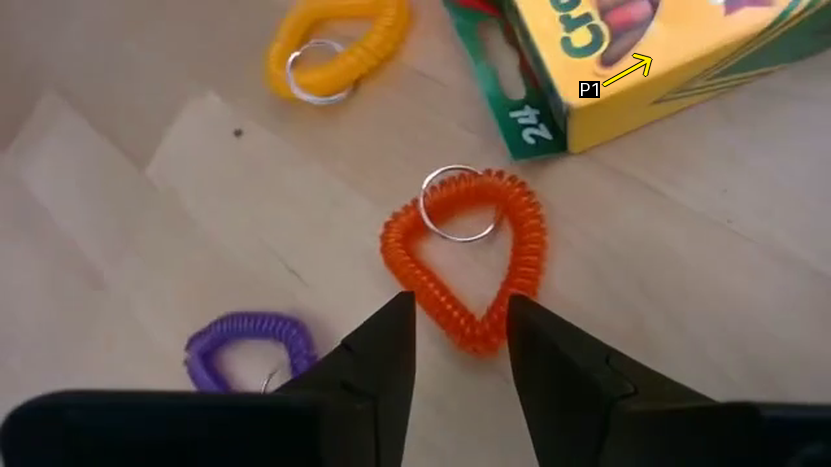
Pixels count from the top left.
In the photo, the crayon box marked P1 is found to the right of the gripper.
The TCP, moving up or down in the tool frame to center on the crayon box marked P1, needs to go 6.1cm up.
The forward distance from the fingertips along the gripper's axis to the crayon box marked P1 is 0.6cm.
